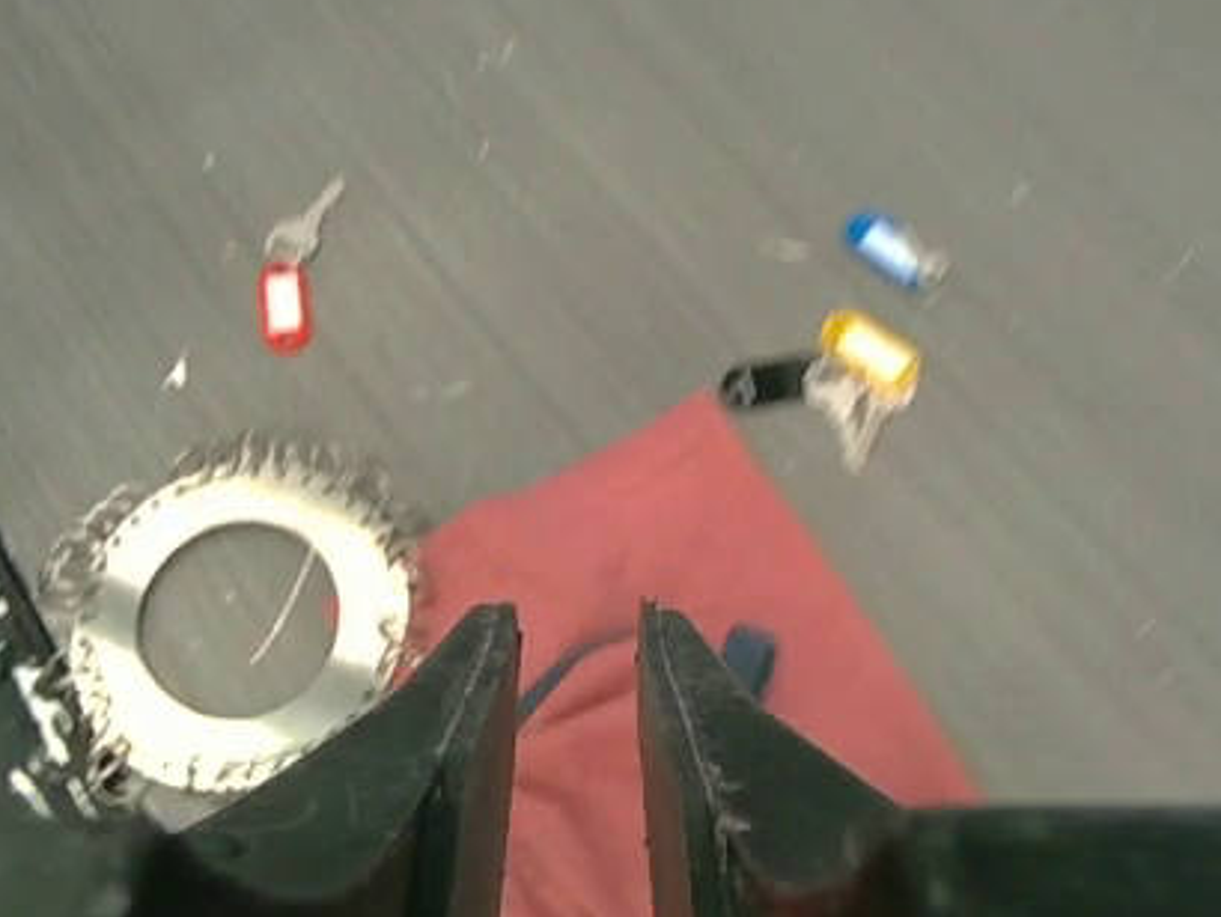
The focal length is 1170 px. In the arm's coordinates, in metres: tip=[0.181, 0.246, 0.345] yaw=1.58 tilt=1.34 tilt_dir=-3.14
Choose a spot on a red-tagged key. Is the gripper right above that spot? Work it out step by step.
Red-tagged key: at (281, 290)
Where the gripper would land: (558, 905)
Offset right in the image ≈ -0.134 m
Offset up in the image ≈ 0.279 m
Image right, in the arm's axes = (cos(yaw), sin(yaw)) = (cos(1.58), sin(1.58)) = (-0.009, 1.000)
Image up, in the arm's axes = (-sin(yaw), cos(yaw)) = (-1.000, -0.009)
Move = offset right · image right + offset up · image up = -0.134 · (-0.009, 1.000) + 0.279 · (-1.000, -0.009) = (-0.278, -0.137) m
New position = tip + move = (0.181, 0.246) + (-0.278, -0.137) = (-0.097, 0.109) m
Distance to move = √((-0.278)² + (-0.137)²) = 0.310 m
Lined up (within 0.02 m)? 0.310 ≥ 0.02, so no
